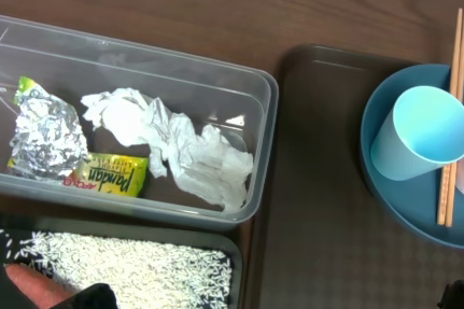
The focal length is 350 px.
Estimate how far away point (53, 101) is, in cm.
31.7
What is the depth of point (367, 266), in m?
0.349
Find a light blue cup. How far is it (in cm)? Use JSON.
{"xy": [424, 138], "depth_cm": 36.0}
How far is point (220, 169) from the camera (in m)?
0.336
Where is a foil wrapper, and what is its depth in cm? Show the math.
Position in the image: (50, 140)
Opposite edges: (17, 127), (83, 134)
Apparent size = sqrt((83 - 17)**2 + (134 - 127)**2) = 66 px
True size ~ 6.1 cm
Distance = focal length * true size / apparent size = 350 * 6.1 / 66 = 32.3 cm
